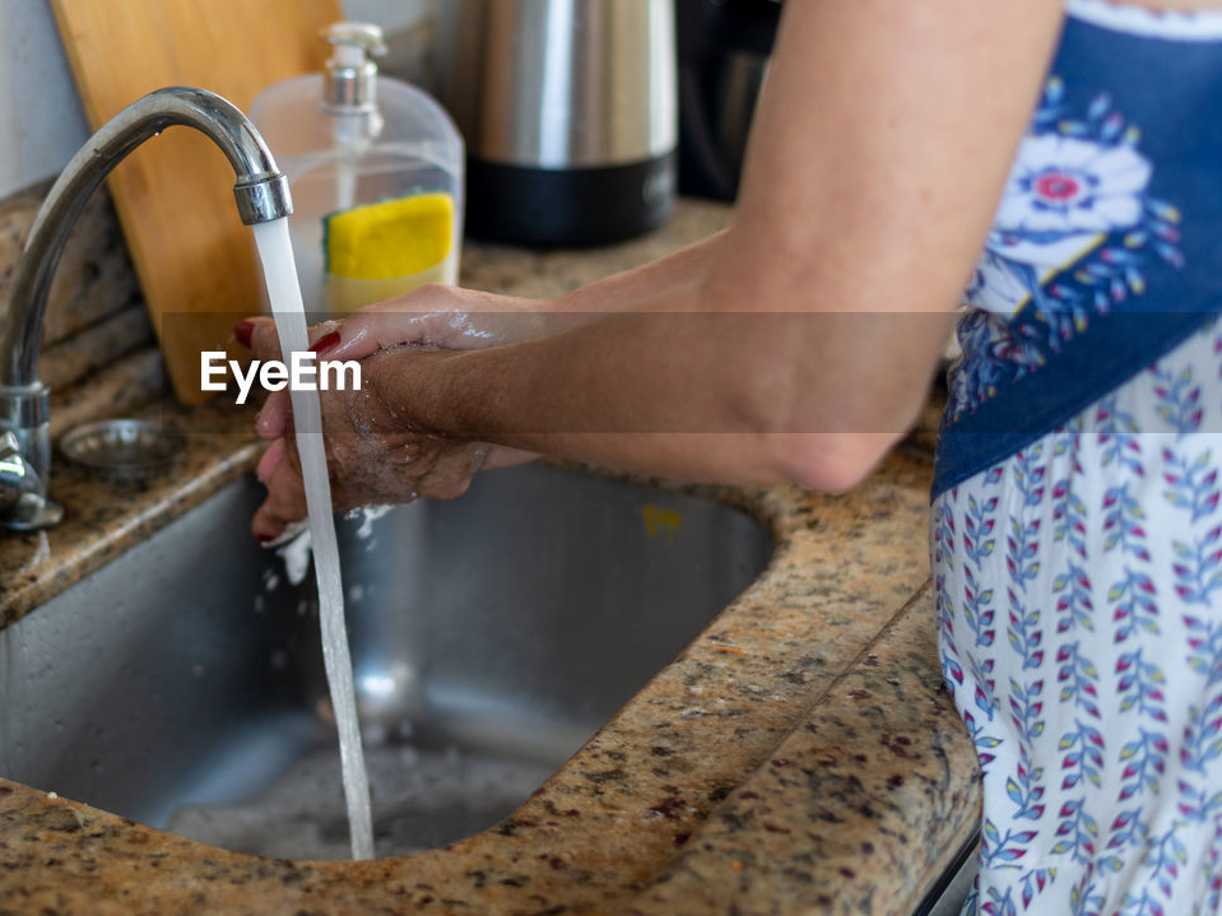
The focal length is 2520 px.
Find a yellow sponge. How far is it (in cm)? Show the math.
Position in the image: (389, 236)
Edge pixels: (324, 252), (451, 222)
Apparent size = √((451 − 324)² + (252 − 222)²) = 130 px
Actual size ≈ 6.8 cm
Distance = focal length × actual size ÷ apparent size = 2520 × 6.8 ÷ 130 = 131.8 cm
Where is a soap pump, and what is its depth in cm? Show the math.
Position in the image: (363, 177)
Edge pixels: (334, 24), (389, 294)
Apparent size = √((389 − 334)² + (294 − 24)²) = 276 px
Actual size ≈ 14.6 cm
Distance = focal length × actual size ÷ apparent size = 2520 × 14.6 ÷ 276 = 133.3 cm
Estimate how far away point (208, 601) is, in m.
1.316
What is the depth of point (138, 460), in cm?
131.0
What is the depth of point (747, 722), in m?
1.069
